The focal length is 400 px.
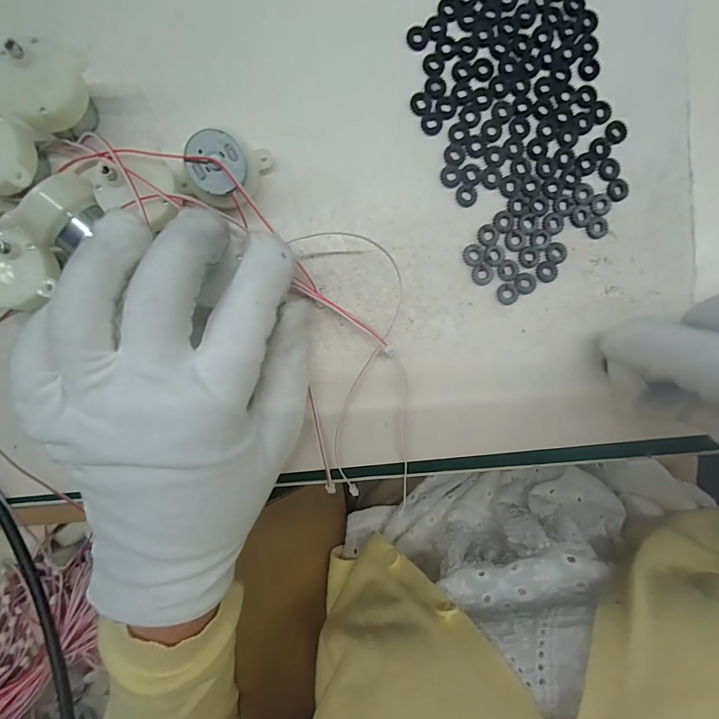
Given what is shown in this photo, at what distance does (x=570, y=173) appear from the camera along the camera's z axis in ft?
0.66

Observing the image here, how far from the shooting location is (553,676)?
0.17 m

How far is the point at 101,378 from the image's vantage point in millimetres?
136

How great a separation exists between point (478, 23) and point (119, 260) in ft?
0.65

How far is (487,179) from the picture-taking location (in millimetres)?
199

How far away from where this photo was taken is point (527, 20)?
19.7 cm

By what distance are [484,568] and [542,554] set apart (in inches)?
1.45

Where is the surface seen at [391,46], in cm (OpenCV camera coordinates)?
(1.6, -14.9, 19.4)

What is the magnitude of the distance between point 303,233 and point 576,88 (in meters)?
0.15

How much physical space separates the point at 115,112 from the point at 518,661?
0.32 m

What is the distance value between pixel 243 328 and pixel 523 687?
0.641ft

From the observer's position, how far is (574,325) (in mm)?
202

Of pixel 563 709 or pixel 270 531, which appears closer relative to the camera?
pixel 563 709

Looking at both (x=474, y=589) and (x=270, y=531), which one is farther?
(x=270, y=531)

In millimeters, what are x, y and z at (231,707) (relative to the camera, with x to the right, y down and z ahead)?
(-80, 218, 243)

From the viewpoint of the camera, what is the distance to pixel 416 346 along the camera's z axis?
0.651 ft

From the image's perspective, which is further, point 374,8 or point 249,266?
point 374,8

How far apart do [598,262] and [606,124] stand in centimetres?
6.7

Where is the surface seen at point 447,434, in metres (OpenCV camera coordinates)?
(0.045, 0.038, 0.200)

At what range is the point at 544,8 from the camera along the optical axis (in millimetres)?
198

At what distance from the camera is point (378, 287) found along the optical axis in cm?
19.8

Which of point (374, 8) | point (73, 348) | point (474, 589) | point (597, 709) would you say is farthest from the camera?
point (474, 589)

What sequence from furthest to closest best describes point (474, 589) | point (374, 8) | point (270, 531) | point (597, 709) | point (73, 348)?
point (270, 531)
point (474, 589)
point (374, 8)
point (597, 709)
point (73, 348)
